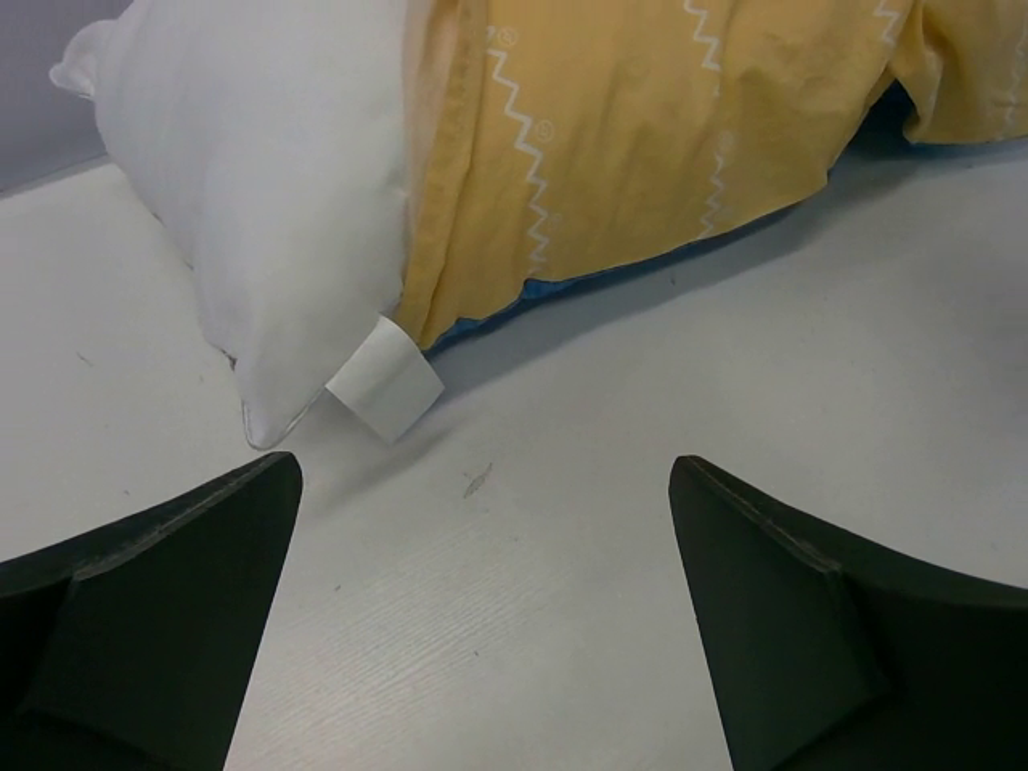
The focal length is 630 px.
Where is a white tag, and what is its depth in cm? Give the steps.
Position in the image: (387, 387)
Edges: (358, 416), (418, 349)
Size in the image = √((418 - 358)² + (416 - 349)²) = 90 px
Physical size ≈ 4.8 cm
Distance = focal length × physical size / size in the image = 630 × 4.8 / 90 = 33.6 cm
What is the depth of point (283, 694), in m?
0.36
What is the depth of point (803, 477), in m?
0.42
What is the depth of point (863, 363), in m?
0.46
